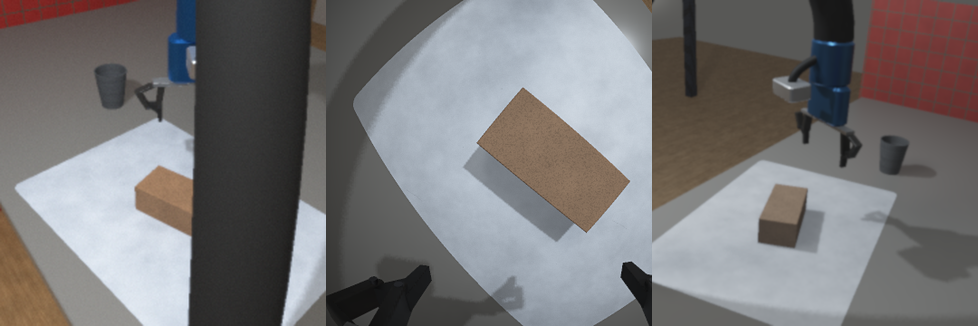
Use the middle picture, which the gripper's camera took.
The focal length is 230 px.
The surface at (451, 303) sits 28.2 cm from the camera.
Seen from the camera, the box at (553, 159) lies at a depth of 19.4 cm.
Looking through the camera, the surface at (470, 33) is about 24.4 cm away.
Along the camera's viewing axis, the surface at (618, 112) is 22.3 cm out.
The camera sees the surface at (359, 30) at a depth of 27.2 cm.
The range from the camera to the surface at (411, 6) is 25.5 cm.
The estimated depth of the surface at (382, 110) from the camera is 27.2 cm.
